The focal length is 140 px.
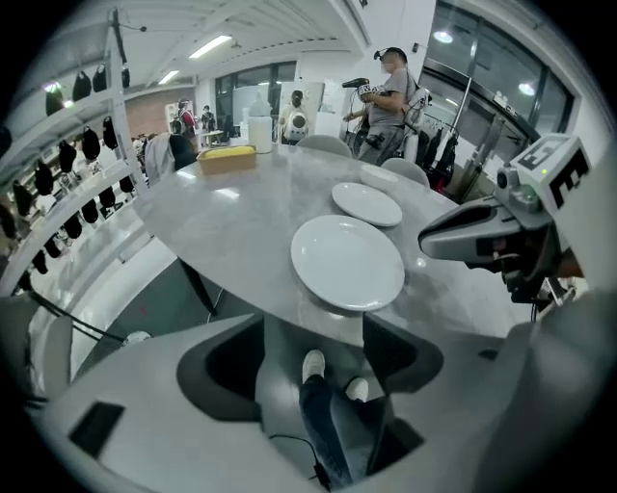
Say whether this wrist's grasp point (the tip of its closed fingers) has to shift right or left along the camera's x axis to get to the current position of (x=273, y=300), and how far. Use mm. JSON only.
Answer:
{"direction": "left", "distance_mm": 47}

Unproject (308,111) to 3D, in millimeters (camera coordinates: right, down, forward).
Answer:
(-82, -2577, 2229)

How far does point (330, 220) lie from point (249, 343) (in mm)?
194

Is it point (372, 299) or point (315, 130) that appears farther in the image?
point (315, 130)

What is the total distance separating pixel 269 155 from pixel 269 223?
1.287 ft

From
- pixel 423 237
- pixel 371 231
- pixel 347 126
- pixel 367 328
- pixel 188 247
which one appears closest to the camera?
pixel 367 328

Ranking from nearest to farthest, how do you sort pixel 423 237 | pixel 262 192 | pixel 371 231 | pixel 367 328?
pixel 367 328, pixel 423 237, pixel 371 231, pixel 262 192

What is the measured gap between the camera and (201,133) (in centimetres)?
261.6

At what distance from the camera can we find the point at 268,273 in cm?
15.8

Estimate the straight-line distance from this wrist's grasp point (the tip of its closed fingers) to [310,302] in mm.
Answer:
35

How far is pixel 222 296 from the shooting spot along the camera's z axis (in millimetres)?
809

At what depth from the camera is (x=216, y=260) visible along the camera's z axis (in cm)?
15.8

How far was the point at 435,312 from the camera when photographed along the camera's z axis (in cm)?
14.7

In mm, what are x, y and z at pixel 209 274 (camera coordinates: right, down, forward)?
(-118, 36, 144)

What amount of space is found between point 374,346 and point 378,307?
0.076 m

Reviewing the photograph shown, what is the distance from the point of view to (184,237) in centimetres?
17.3

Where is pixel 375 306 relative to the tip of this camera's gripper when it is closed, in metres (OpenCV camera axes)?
(0.057, 0.011, 0.025)

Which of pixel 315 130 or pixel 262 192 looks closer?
pixel 262 192

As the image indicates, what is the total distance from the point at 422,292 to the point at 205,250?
0.298 metres

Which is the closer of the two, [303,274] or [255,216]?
[303,274]

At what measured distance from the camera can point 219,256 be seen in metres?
0.163

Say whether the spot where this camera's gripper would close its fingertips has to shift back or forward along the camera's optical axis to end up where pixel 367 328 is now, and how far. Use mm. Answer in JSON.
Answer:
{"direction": "back", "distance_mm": 33}

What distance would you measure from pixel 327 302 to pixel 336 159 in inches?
22.26

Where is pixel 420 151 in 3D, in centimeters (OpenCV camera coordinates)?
(160.3, -136.4, 162.8)

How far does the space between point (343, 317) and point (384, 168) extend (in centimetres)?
73.2

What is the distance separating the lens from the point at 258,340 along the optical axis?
0.241ft

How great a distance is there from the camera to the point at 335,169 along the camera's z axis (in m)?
0.431
